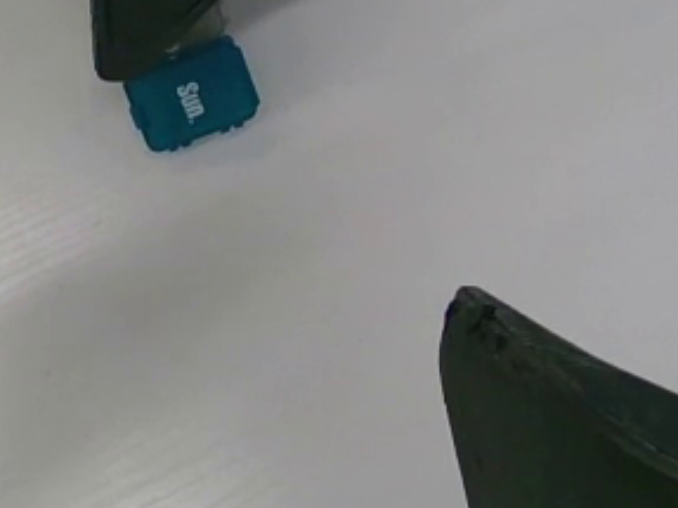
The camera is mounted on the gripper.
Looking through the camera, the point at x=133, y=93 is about 29 centimeters away.
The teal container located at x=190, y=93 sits 30 centimeters from the camera.
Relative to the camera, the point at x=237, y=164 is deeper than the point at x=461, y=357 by 18 centimeters.
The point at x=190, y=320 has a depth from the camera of 32 centimeters.
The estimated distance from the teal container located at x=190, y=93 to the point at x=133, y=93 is 2 centimeters.
